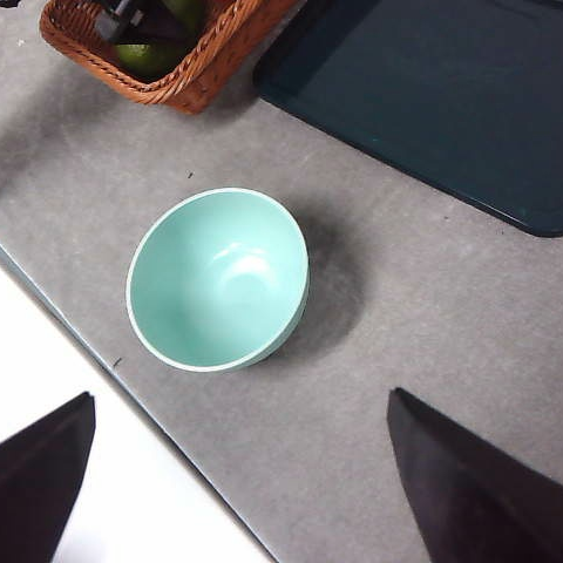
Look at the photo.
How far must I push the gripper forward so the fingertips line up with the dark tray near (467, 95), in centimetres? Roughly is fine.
28
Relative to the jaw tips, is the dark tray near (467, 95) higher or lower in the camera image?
higher
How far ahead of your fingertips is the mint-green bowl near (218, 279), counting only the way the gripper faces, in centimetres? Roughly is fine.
25
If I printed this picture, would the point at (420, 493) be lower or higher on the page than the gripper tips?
lower
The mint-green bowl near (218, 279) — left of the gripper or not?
yep
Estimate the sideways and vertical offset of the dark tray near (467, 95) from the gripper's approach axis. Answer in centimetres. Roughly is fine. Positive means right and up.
(+15, +6)
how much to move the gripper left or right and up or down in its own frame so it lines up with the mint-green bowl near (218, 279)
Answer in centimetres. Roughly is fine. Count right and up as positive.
(-2, -7)
